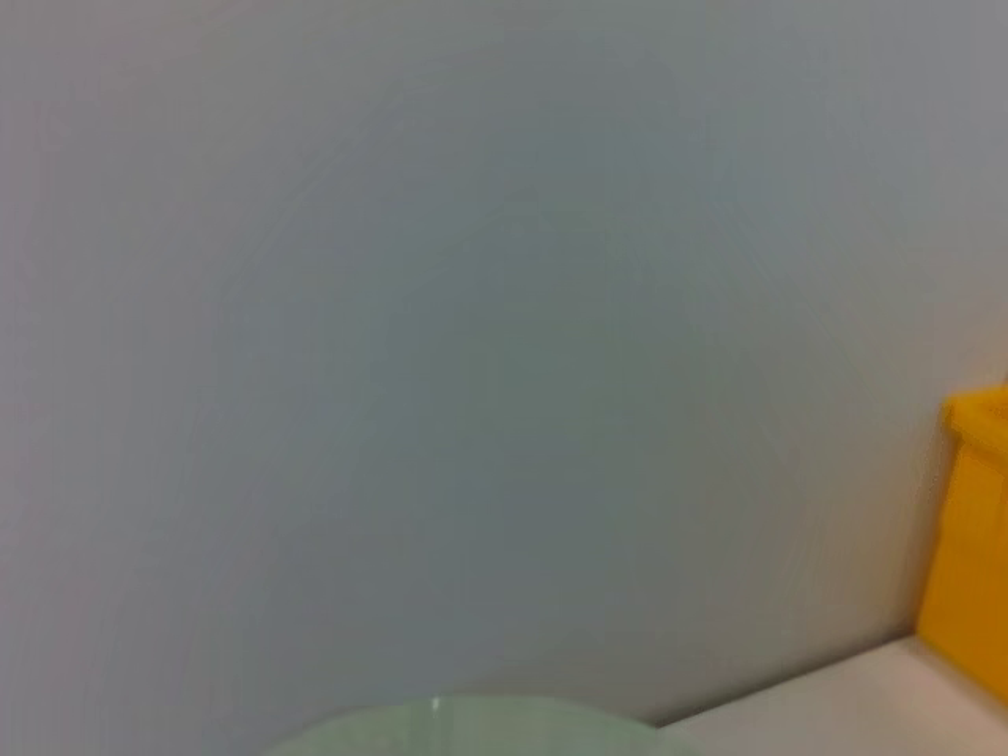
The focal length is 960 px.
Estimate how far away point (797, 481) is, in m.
0.382
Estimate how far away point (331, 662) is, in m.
0.311
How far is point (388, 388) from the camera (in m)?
0.281
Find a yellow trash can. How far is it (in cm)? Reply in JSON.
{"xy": [964, 613], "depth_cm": 42.2}
